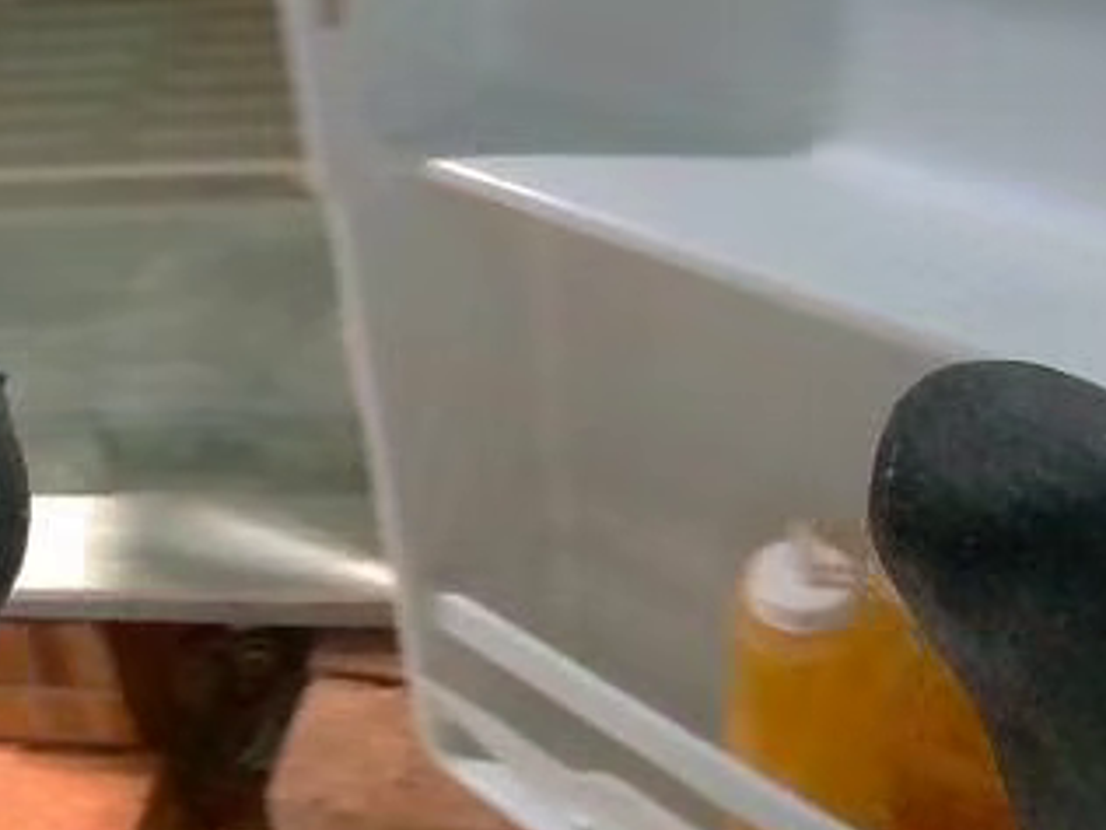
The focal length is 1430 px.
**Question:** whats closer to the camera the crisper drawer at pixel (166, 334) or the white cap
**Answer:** The white cap sits closer.

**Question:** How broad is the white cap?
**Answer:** 3.9 cm

